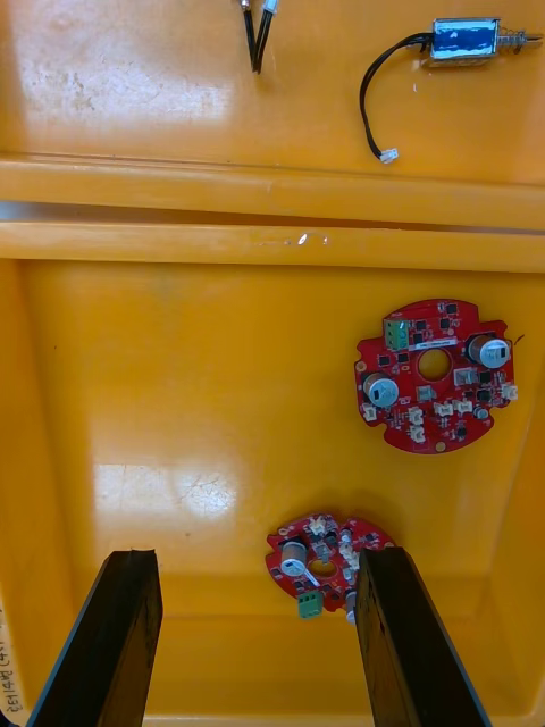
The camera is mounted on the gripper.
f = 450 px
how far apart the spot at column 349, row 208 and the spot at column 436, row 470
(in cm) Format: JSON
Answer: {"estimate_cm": 19.1}
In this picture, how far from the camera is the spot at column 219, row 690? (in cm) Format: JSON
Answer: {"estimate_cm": 29.0}
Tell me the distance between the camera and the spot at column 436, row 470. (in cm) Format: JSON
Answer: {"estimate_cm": 28.5}
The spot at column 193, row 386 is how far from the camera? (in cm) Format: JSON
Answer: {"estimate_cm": 26.4}
